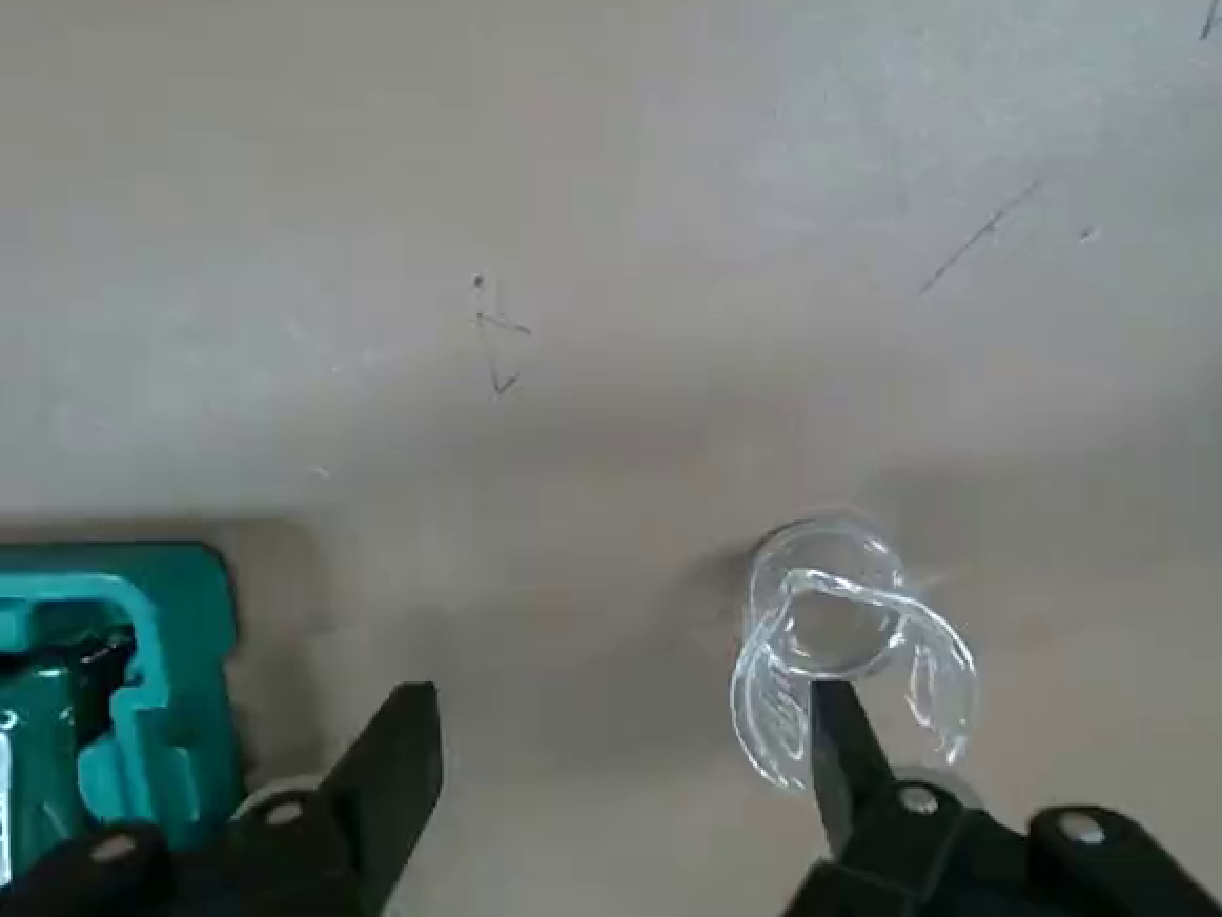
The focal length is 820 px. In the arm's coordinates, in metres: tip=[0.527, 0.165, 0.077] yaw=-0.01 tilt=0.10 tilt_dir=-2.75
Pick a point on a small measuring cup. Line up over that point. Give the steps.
Small measuring cup: pixel (844, 644)
Where the gripper would land: (669, 571)
Error right in the image: about 0.049 m
Error up in the image: about -0.020 m
Image right, in the arm's axes = (cos(yaw), sin(yaw)) = (cos(-0.01), sin(-0.01)) = (1.000, -0.010)
Image up, in the arm's axes = (-sin(yaw), cos(yaw)) = (0.010, 1.000)
Move = error right * image right + error up * image up = 0.049 * (1.000, -0.010) + (-0.020) * (0.010, 1.000) = (0.049, -0.020) m
Target = tip + move = (0.527, 0.165) + (0.049, -0.020) = (0.576, 0.145) m
Length of the move = sqrt(0.049^2 + (-0.020)^2) = 0.053 m
Already lined up (within 0.02 m)? 0.053 >= 0.02, so no
